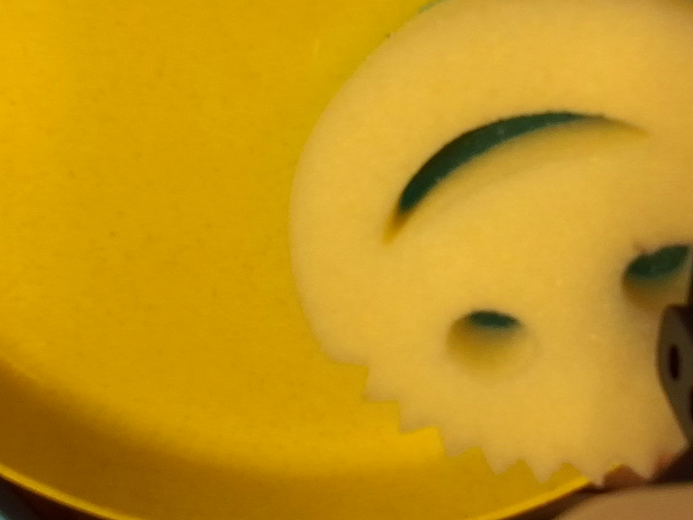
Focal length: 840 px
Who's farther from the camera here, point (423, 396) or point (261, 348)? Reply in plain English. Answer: point (261, 348)
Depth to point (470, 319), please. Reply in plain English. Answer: I'd say 17.3 cm.
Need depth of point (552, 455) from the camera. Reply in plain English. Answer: Point (552, 455) sits about 17.1 cm away.
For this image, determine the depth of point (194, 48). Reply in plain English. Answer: 18.7 cm.
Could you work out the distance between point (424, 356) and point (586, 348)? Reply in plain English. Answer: Roughly 3.1 cm.
